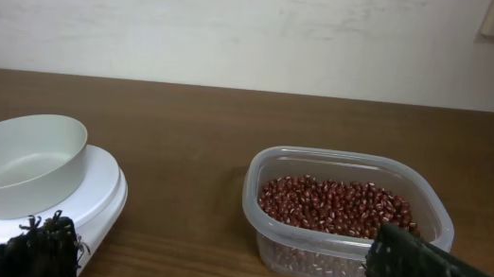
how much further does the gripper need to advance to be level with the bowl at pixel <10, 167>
Around 19.8 cm

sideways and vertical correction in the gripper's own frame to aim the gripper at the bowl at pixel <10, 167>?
23.0 cm left, then 10.4 cm down

